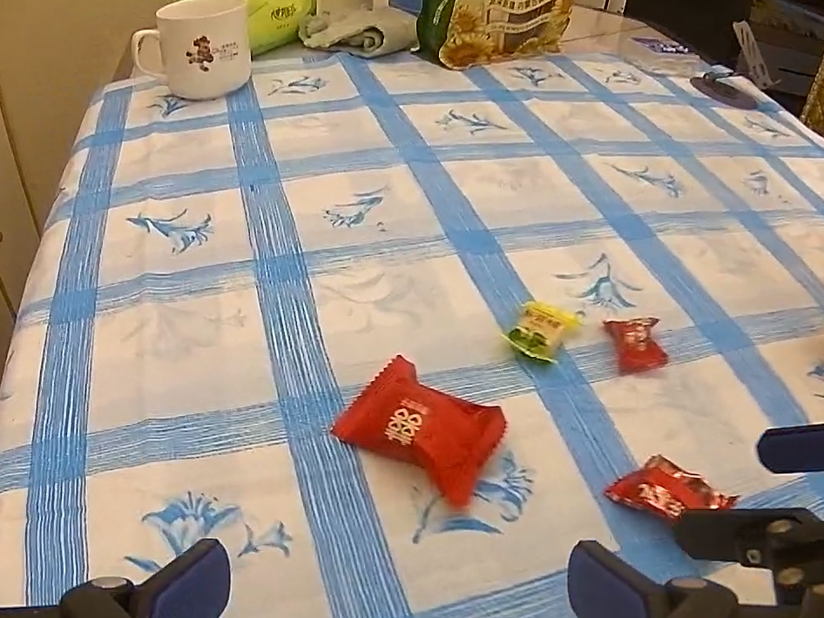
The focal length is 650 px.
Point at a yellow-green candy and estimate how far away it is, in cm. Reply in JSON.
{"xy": [539, 331], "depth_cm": 31.5}
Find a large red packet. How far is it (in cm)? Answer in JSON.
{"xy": [421, 434], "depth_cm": 25.5}
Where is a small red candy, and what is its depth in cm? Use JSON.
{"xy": [636, 346], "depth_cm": 31.0}
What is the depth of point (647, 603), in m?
0.097
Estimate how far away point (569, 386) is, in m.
0.306
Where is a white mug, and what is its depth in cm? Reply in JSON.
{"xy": [199, 44], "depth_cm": 47.5}
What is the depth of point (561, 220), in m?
0.407
